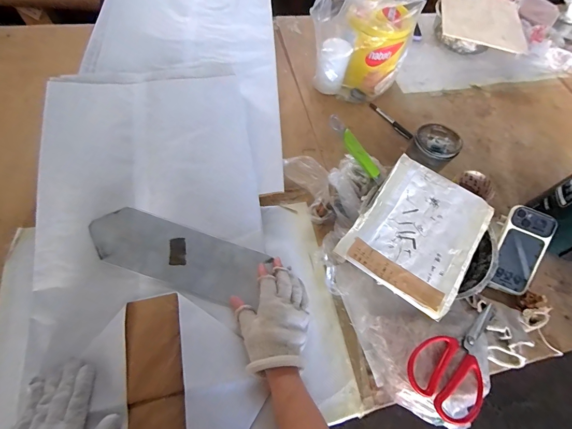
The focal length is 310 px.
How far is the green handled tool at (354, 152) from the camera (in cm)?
56.8
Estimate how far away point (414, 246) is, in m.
0.512
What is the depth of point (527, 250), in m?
0.536
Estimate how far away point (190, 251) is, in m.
0.507
